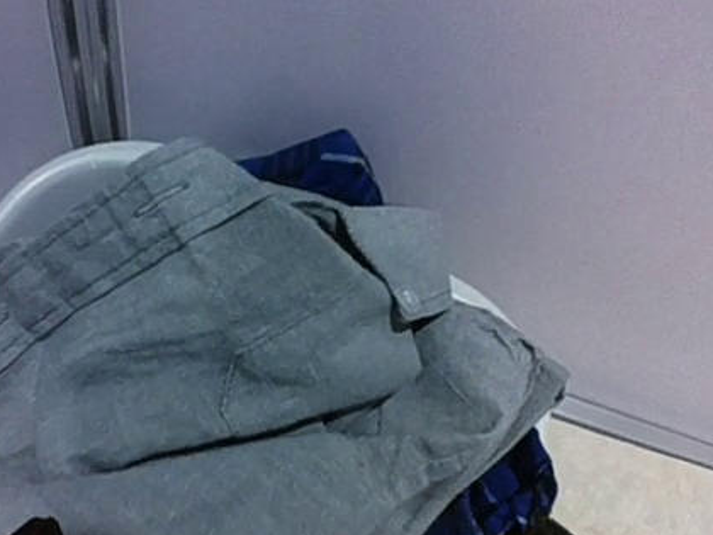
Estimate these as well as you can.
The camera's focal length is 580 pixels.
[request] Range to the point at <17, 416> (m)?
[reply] 0.18 meters
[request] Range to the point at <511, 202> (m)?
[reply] 0.35 meters
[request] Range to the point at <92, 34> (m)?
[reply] 0.31 meters
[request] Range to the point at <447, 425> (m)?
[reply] 0.23 meters
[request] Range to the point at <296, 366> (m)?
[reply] 0.18 meters
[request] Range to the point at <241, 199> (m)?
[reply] 0.17 meters
